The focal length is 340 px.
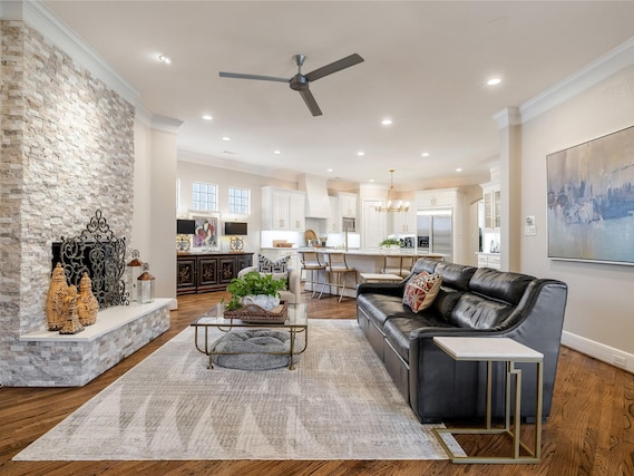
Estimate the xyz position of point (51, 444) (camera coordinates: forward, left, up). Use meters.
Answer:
(2.00, 1.54, -1.19)

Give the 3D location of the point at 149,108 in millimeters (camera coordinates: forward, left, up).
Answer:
(5023, 2441, 1890)

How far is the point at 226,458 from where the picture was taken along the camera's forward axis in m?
1.86

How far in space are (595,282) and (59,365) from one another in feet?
16.8

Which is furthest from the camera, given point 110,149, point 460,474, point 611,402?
point 110,149

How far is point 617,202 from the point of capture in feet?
10.7

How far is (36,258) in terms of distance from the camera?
9.64 feet

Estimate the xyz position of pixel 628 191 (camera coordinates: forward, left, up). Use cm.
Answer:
(315, -293, 44)

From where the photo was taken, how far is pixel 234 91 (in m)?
4.31

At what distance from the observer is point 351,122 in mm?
5371

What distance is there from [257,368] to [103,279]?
2130 millimetres

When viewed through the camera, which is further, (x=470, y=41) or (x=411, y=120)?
(x=411, y=120)

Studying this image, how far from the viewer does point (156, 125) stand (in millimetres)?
5356

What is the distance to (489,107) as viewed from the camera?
185 inches

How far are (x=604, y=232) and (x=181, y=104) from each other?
5.31m

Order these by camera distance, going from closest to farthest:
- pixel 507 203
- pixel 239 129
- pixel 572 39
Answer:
1. pixel 572 39
2. pixel 507 203
3. pixel 239 129

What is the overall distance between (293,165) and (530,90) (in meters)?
5.49

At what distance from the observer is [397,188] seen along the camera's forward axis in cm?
1130

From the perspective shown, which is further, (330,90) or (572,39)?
(330,90)

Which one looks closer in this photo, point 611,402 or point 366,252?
point 611,402

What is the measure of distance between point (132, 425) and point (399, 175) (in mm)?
8841

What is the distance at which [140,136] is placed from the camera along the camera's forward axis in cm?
506

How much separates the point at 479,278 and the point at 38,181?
13.0 feet
